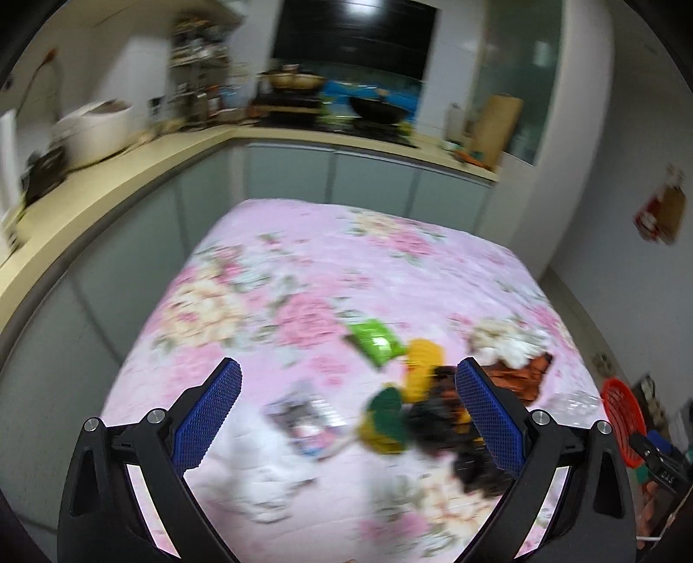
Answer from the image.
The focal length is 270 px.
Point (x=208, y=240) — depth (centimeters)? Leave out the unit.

39.5

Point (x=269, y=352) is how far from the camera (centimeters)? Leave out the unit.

26.6

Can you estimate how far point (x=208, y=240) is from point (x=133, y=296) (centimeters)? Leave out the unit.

29.3

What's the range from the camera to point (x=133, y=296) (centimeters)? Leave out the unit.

47.4

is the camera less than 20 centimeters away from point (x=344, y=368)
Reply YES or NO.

NO.

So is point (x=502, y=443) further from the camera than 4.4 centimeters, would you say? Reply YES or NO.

YES.

